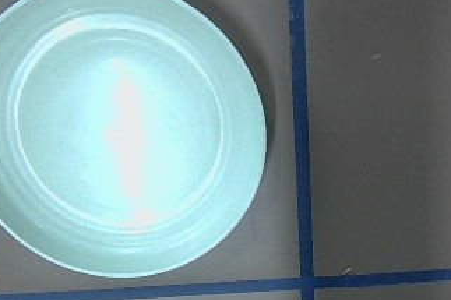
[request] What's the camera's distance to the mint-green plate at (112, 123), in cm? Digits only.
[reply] 43.3
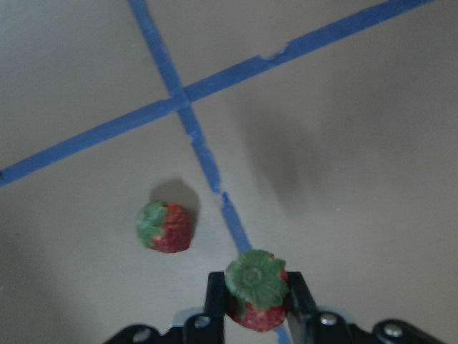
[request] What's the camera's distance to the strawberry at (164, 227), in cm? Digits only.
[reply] 19.0
